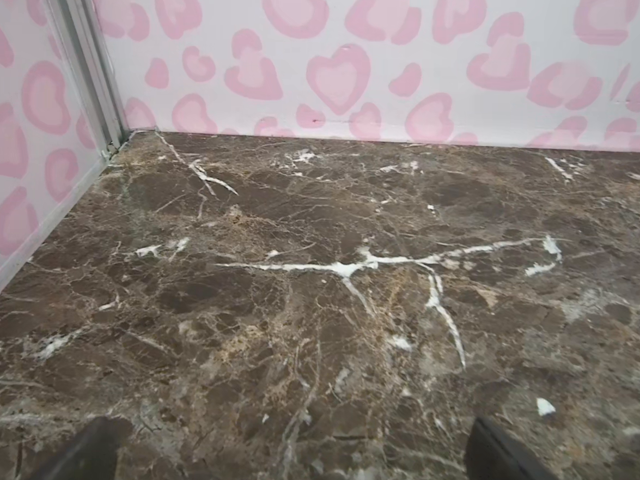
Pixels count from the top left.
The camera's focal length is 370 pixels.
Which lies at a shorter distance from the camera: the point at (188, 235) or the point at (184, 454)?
The point at (184, 454)
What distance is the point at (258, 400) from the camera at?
21.2 cm
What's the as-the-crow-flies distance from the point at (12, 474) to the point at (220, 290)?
14.5 cm
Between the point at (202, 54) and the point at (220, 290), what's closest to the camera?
The point at (220, 290)
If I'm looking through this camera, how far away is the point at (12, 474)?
17.5 cm
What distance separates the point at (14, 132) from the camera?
32.8 cm
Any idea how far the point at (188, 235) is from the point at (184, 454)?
16.6 cm
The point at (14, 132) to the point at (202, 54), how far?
21.0 cm
